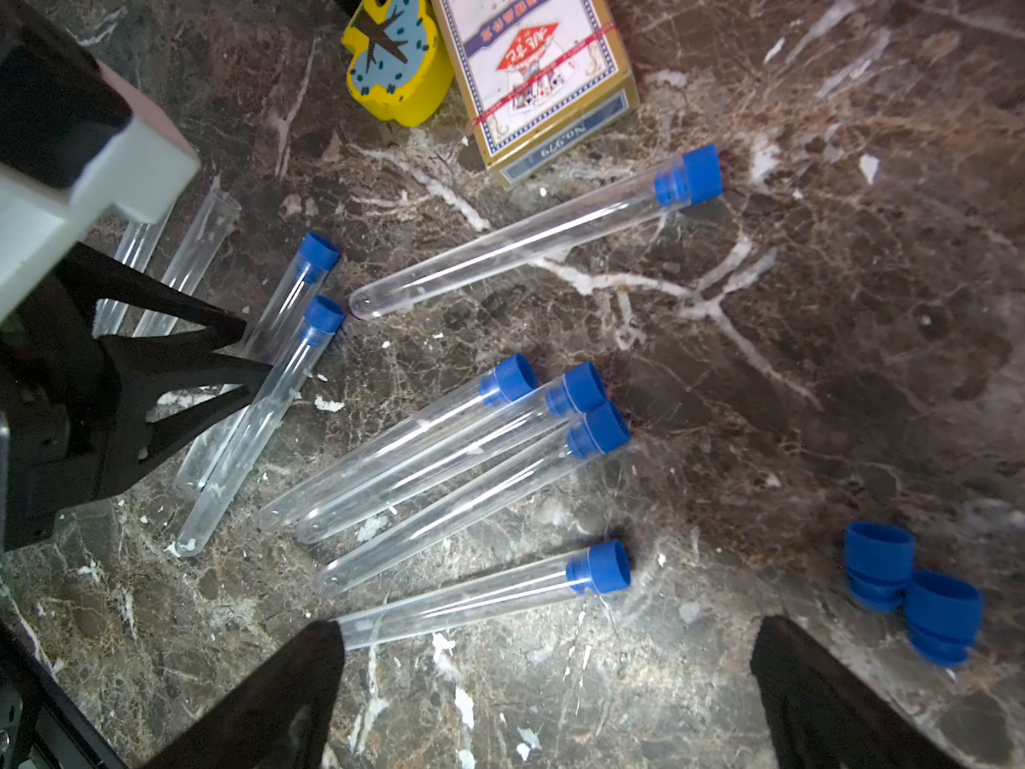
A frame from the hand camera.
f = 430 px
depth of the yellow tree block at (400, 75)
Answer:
about 0.186 meters
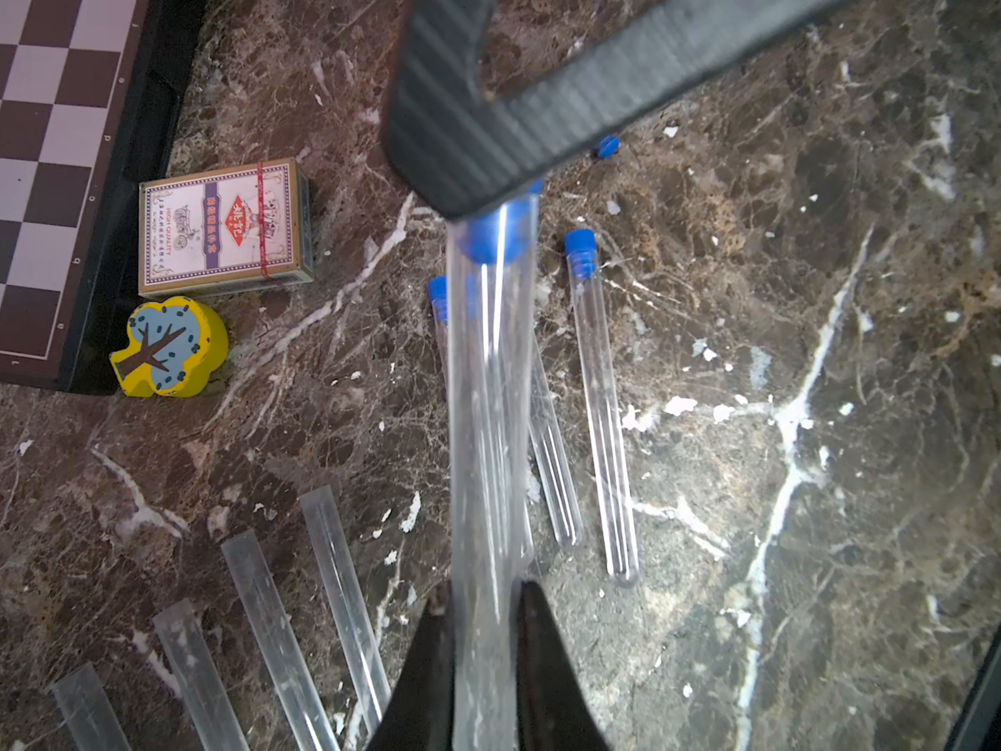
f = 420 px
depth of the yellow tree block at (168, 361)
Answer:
about 0.219 meters
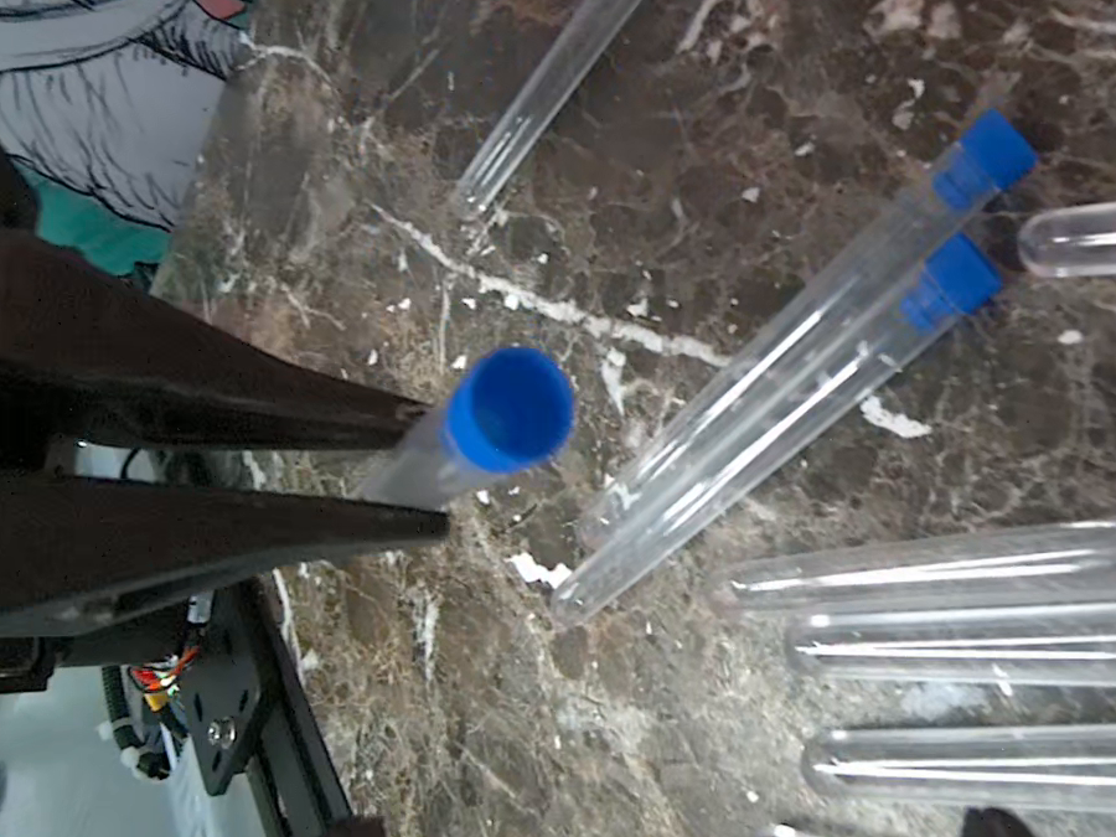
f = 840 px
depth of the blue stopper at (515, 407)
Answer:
about 0.113 meters
